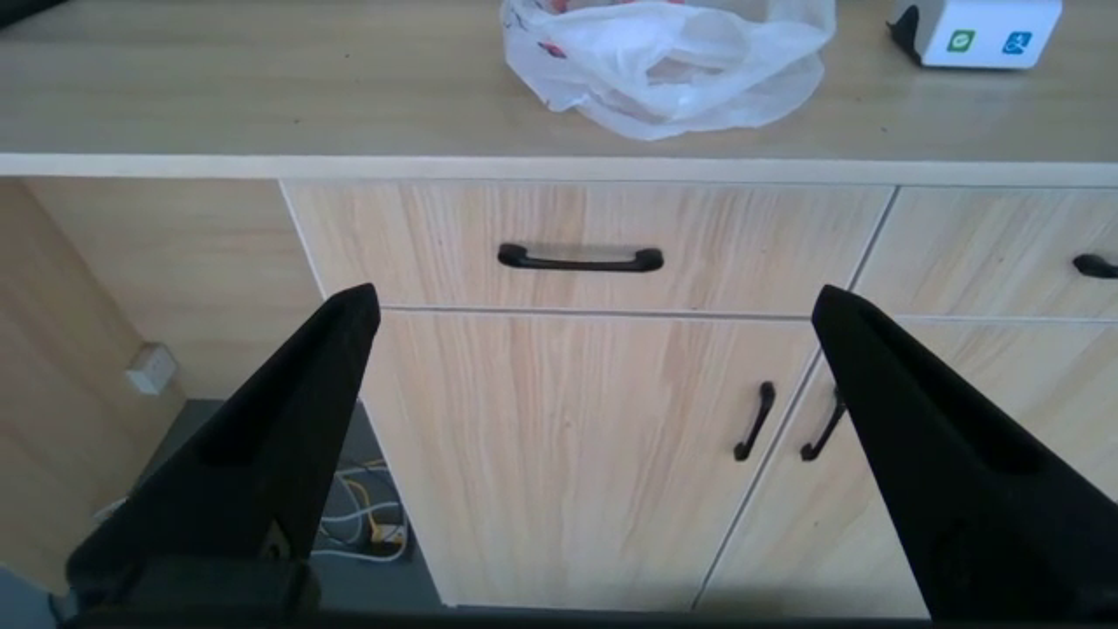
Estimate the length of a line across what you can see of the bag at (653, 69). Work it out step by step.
Physical size ≈ 21.7 cm
Edges: (514, 69), (821, 69)
Size in the image = 821 - 514 = 307 px
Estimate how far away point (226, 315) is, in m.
1.150
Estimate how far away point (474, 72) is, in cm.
48.6
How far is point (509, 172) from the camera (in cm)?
38.7
